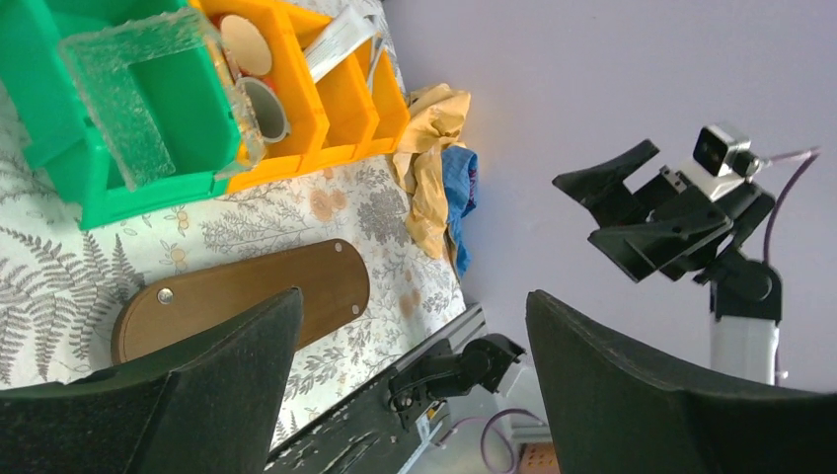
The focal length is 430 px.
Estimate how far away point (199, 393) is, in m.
0.080
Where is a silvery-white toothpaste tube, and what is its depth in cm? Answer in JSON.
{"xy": [349, 30], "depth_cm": 53.6}
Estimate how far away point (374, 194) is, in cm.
67.3
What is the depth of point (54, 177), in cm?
28.9
